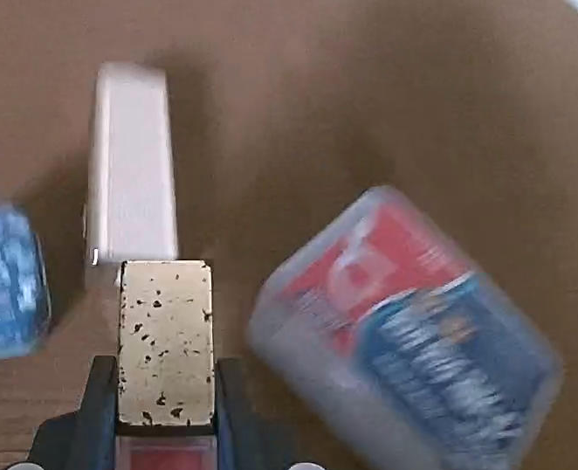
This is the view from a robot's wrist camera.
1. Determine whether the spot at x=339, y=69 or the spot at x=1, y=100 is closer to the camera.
The nearer one is the spot at x=1, y=100.
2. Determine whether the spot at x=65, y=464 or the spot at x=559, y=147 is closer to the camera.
The nearer one is the spot at x=65, y=464.
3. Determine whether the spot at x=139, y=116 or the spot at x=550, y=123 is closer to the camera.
The nearer one is the spot at x=139, y=116.
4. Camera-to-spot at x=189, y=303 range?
Depth: 0.114 meters.
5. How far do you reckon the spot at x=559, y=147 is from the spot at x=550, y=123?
roughly 0.026 meters
